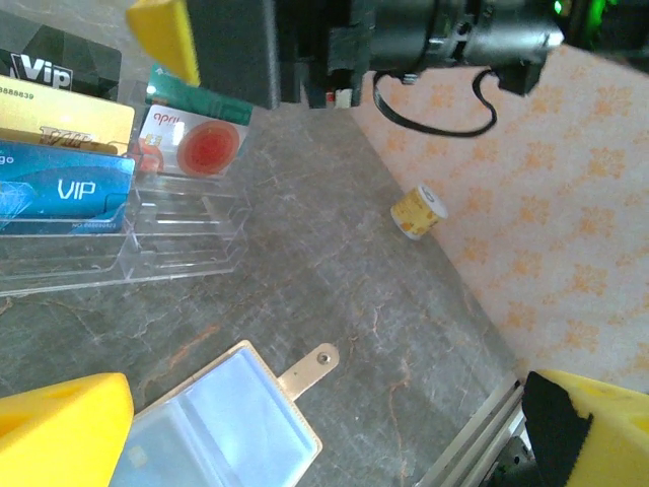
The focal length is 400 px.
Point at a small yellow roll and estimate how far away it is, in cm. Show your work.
Position in the image: (418, 212)
Edges: (405, 195), (430, 228)
Apparent span = sqrt((430 - 405)**2 + (228 - 195)**2) = 41 px
Real span ~ 6.8 cm
Distance from the camera = focal length * real span / apparent span = 400 * 6.8 / 41 = 66.3 cm
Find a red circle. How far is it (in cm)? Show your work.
Position in the image: (198, 137)
Edges: (185, 171), (231, 125)
Apparent span = sqrt((231 - 185)**2 + (171 - 125)**2) = 65 px
Real span ~ 5.3 cm
Distance from the camera = focal length * real span / apparent span = 400 * 5.3 / 65 = 32.6 cm
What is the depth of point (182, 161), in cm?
31.2
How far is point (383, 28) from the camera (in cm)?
17.5
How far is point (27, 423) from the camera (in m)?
0.069
